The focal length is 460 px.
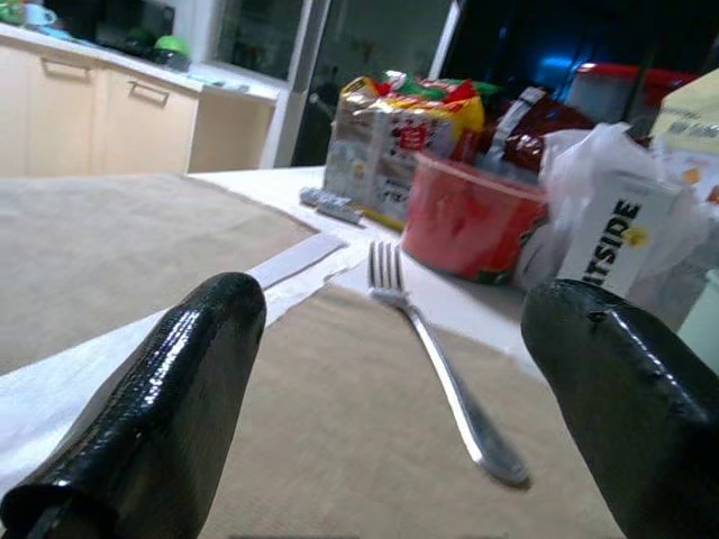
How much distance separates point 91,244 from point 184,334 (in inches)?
8.23

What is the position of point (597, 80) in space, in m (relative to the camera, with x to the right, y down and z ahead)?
(0.253, -0.194, 0.474)

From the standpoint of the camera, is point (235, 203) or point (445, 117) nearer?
point (235, 203)

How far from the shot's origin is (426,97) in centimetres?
53.4

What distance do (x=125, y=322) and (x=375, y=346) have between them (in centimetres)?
11.5

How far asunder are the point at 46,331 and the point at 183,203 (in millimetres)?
195

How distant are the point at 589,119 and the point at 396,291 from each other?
0.286 meters

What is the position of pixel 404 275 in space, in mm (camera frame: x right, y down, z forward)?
(36, 9, 350)

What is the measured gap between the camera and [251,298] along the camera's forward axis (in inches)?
3.71

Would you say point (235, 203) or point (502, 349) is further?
point (235, 203)

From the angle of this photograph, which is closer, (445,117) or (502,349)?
(502,349)

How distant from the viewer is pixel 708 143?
343 mm

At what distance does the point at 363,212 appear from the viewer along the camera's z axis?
496 millimetres

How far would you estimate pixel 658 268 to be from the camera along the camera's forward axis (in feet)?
1.045

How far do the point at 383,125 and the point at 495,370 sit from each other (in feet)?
1.008

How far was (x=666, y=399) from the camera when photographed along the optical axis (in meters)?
0.061

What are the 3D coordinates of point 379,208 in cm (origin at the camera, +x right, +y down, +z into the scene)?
(2.2, -5.9, 48.5)

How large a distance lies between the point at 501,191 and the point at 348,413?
9.29 inches

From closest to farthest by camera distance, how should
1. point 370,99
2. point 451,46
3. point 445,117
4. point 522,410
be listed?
1. point 522,410
2. point 445,117
3. point 370,99
4. point 451,46

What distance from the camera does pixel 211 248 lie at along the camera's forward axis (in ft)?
0.932

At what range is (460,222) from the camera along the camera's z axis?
364 mm

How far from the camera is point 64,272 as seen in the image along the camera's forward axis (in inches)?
8.19

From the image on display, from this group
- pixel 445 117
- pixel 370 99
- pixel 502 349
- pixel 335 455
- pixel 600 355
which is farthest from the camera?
pixel 370 99
